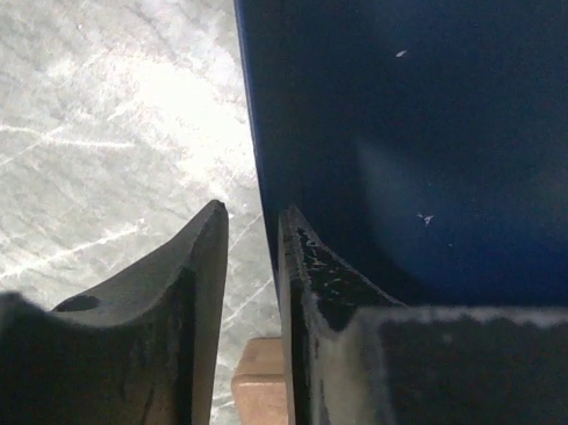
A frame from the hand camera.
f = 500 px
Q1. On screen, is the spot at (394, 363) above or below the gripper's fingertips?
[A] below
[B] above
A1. A

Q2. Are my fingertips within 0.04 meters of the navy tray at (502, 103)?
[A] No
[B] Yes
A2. A

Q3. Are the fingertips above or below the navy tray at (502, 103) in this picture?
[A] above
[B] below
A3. B

